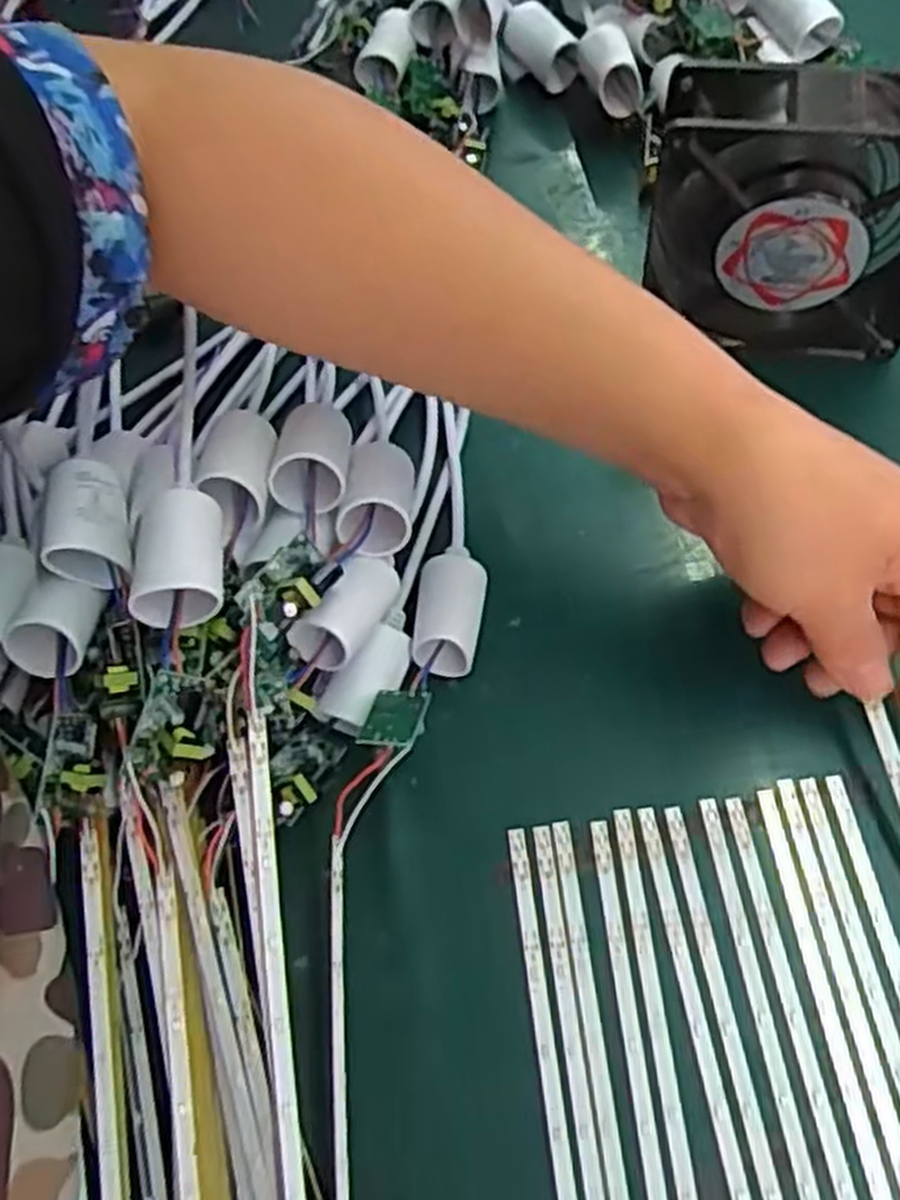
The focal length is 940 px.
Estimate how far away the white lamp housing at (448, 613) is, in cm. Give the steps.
Edge pixels: (459, 549), (440, 677)
Physical size: about 5.4 cm
Size in the image = sqrt((459 - 440)^2 + (677 - 549)^2) = 129 px
Depth = focal length * physical size / size in the image = 940 * 5.4 / 129 = 39.3 cm
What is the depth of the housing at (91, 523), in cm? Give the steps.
Edge pixels: (85, 457), (85, 585)
Physical size: about 4.6 cm
Size in the image = 585 - 457 = 128 px
Depth = focal length * physical size / size in the image = 940 * 4.6 / 128 = 33.8 cm
